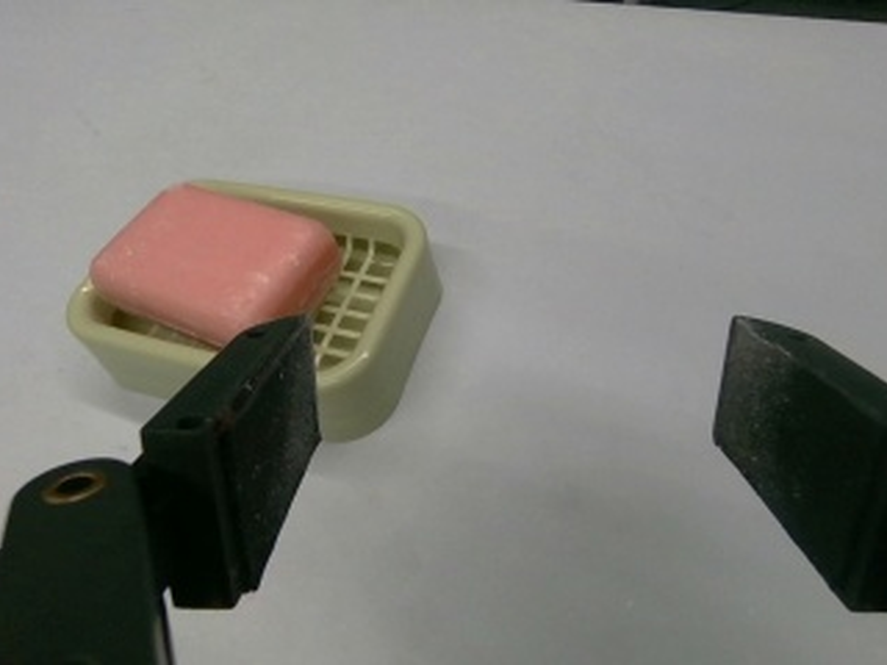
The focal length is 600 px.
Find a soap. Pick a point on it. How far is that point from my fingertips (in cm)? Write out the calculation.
Where the fingertips would meet: at (515, 367), depth: about 11.2 cm
Soap: at (217, 264), depth: about 20.3 cm
Forward = object depth - fingertip depth = 20.3 - 11.2 = 9.1 cm
Right of the fingertips: about -9.3 cm
Down from the fingertips: about -2.9 cm
Straight-line distance = sqrt(forward^2 + right^2 + down^2) = sqrt(9.1^2 + (-9.3)^2 + (-2.9)^2) = 13.3 cm
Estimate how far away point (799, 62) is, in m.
0.308
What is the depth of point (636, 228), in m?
0.254
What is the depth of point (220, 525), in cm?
6.8
